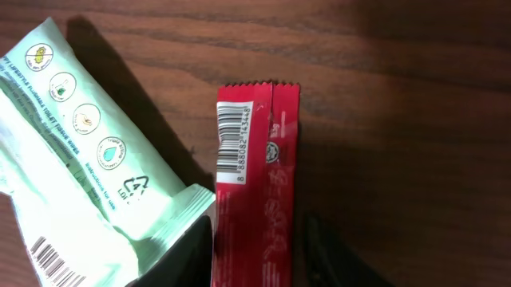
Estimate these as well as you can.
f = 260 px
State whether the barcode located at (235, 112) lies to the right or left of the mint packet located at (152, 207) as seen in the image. right
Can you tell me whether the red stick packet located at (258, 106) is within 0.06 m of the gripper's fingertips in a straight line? yes
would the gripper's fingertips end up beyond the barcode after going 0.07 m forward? yes
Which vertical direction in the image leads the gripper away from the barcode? down
